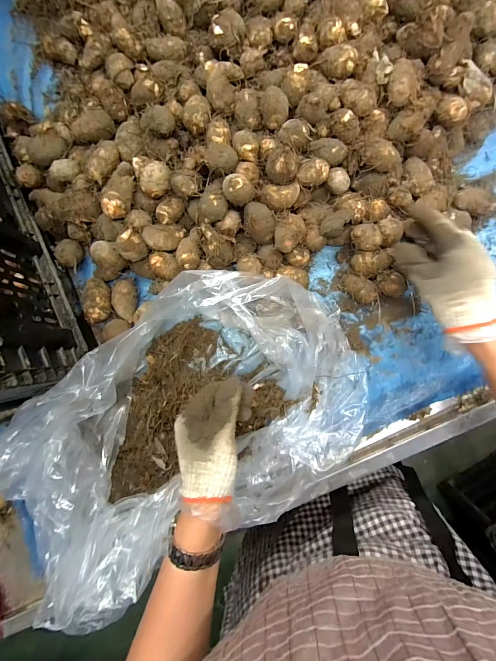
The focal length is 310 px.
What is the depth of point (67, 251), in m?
0.464
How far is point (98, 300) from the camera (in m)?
0.453
